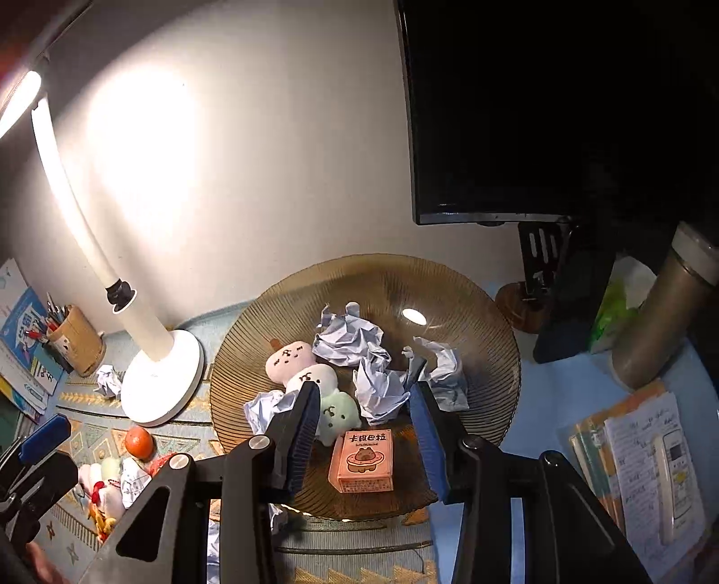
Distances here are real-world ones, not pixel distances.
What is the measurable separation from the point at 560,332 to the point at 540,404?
7.9 cm

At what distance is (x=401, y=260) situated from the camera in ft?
0.999

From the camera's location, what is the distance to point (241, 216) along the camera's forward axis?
276 millimetres

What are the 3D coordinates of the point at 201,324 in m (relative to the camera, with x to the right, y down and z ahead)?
(-0.244, 0.008, 0.370)

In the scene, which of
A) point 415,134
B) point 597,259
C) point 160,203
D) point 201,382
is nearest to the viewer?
point 415,134

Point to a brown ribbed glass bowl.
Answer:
[454, 292]

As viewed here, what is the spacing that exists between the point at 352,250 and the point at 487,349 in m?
0.189

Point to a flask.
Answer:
(665,315)

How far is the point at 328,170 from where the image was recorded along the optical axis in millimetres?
251

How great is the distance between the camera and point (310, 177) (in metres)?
0.255

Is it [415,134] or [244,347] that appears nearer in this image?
[415,134]

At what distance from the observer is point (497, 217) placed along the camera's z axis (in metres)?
0.179

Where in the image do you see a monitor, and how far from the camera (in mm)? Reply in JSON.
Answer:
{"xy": [517, 112], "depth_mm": 119}

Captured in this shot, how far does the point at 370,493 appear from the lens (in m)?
0.168

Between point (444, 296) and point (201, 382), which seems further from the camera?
point (201, 382)

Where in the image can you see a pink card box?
(364,461)

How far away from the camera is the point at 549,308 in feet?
0.742

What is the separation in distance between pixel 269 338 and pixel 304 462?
0.761 feet

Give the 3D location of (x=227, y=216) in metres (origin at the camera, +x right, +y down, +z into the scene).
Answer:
(-0.154, -0.116, 0.274)

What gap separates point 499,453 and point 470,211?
163mm

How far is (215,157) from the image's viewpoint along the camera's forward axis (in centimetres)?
22.4
